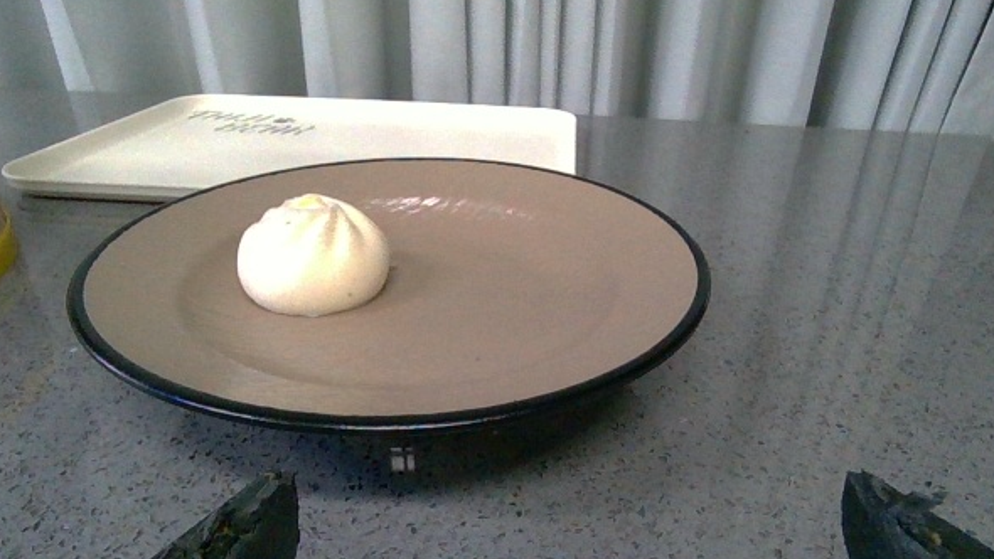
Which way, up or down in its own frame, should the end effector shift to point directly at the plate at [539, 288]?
down
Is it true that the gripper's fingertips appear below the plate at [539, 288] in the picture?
yes
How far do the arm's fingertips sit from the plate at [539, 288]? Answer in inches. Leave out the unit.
7.3
